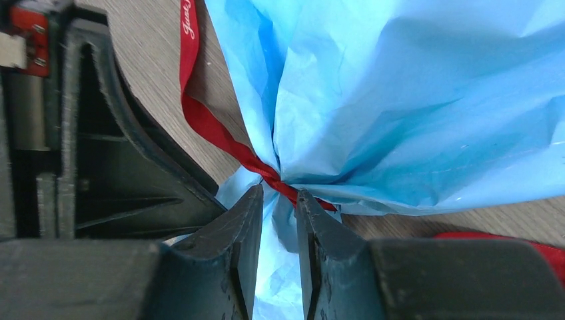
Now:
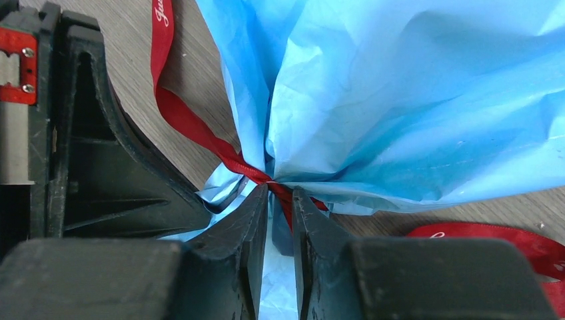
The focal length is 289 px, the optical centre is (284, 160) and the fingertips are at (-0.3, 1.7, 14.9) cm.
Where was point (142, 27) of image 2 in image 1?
[172, 40]
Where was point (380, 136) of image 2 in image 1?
[381, 139]
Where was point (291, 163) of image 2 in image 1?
[295, 164]
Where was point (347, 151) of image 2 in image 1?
[346, 154]
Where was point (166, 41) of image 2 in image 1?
[193, 51]
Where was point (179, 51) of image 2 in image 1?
[204, 59]
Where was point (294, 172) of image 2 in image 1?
[299, 173]
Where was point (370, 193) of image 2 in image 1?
[368, 197]
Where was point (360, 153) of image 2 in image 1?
[363, 156]
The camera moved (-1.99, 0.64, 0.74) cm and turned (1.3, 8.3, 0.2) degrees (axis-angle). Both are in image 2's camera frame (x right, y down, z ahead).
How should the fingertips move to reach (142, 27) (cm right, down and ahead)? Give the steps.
Same point in image 1: (172, 40)
Lens distortion: small
Without the rotation = (172, 40) rotated by (-1.3, -8.3, -0.2) degrees = (122, 40)
Disparity in x = 122 - 142 = -20 px
Pixels from centre = 122 - 284 = -162 px
Depth = (focal length * move right - pixels from centre * move ahead) / disparity = (289 * (-1.99) - (-162) * 0.74) / (-20) = (-575.11 - (-119.88)) / (-20) = -455.23 / (-20) = 22.8 cm
Right of the camera = (x - centre x) * depth / focal length = (142 - 284) * 22.8 / 289 = -11.2 cm
Down from the camera = (y - centre y) * depth / focal length = (27 - 160) * 22.8 / 289 = -10.5 cm
From the fingertips = (right, down, depth) - fingertips = (-11.2, -10.5, 22.8) - (-0.3, 1.7, 14.9) = (-10.9, -12.2, 7.9) cm
Would closing now pinch that exact spot? no
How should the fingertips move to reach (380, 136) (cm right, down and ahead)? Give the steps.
Same point in image 1: (381, 139)
Lens distortion: small
Without the rotation = (381, 139) rotated by (-1.3, -8.3, -0.2) degrees = (336, 146)
Disparity in x = 336 - 380 = -44 px
Pixels from centre = 336 - 284 = 52 px
Depth = (focal length * move right - pixels from centre * move ahead) / disparity = (289 * (-1.99) - 52 * 0.74) / (-44) = (-575.11 - 38.48) / (-44) = -613.59 / (-44) = 13.9 cm
Right of the camera = (x - centre x) * depth / focal length = (380 - 284) * 13.9 / 289 = 4.6 cm
Down from the camera = (y - centre y) * depth / focal length = (136 - 160) * 13.9 / 289 = -1.2 cm
From the fingertips = (right, down, depth) - fingertips = (4.6, -1.2, 13.9) - (-0.3, 1.7, 14.9) = (4.9, -2.9, -1.0) cm
Would closing now pinch that exact spot? no
